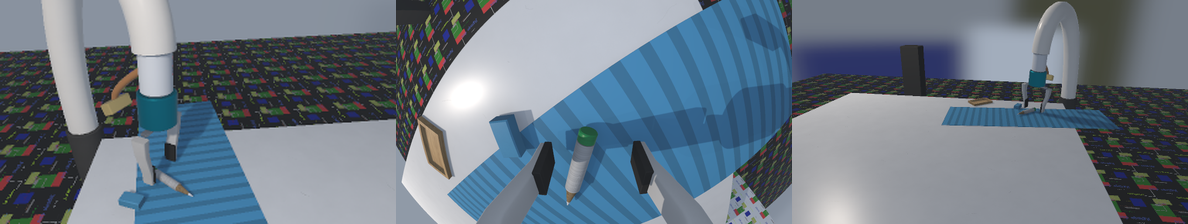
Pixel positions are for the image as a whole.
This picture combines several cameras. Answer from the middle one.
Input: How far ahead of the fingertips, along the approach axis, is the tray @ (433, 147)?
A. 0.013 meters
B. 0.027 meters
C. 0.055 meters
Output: B
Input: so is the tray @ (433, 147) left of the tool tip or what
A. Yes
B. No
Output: A
